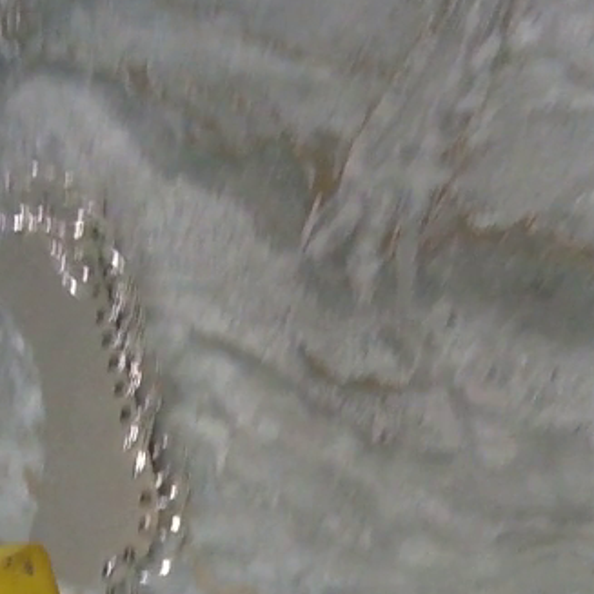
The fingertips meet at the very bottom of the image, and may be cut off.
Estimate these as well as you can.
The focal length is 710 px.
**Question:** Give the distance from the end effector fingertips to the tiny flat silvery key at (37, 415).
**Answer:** 0.203 m

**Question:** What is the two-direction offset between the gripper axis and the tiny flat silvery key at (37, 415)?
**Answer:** 0.129 m to the left, 0.069 m down

